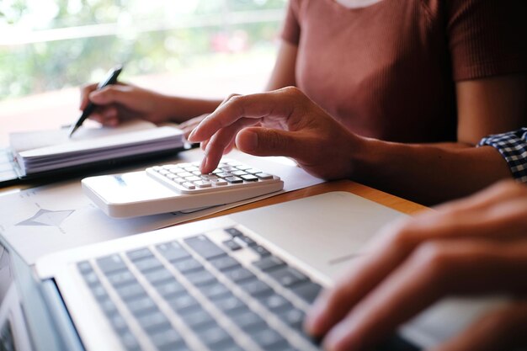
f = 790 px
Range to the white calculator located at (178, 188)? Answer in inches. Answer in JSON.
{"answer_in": 24.5}
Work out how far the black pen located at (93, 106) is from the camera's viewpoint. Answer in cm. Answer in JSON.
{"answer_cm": 88.9}
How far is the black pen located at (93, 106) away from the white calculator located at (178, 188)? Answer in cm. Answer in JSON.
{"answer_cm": 30.8}
